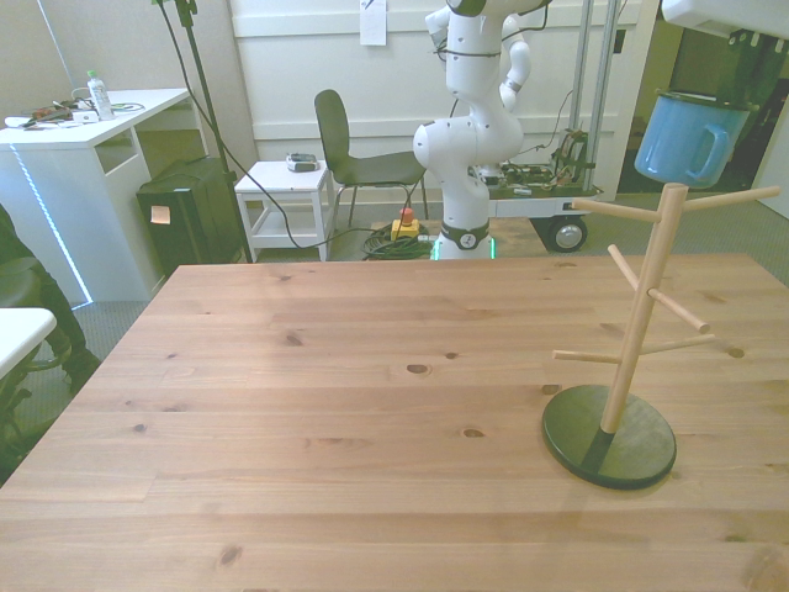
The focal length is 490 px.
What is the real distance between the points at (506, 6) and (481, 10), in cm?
4.5
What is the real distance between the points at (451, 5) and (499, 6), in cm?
8.3
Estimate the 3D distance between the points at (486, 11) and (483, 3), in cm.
2.9
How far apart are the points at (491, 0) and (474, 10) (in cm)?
3.1
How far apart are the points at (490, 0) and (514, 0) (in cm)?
4.9
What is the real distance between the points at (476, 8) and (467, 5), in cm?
1.7
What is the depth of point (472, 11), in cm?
83.2
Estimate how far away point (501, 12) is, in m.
0.860
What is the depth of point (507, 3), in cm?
83.3
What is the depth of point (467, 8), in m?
0.821
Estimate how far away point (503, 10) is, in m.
0.850
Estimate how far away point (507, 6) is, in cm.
84.2
